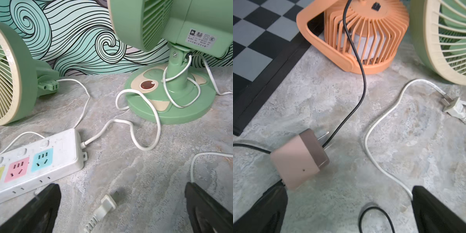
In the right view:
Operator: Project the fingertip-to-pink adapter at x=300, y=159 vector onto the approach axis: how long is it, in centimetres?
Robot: 3.1 cm
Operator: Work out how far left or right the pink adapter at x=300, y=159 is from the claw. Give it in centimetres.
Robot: left by 4.6 cm
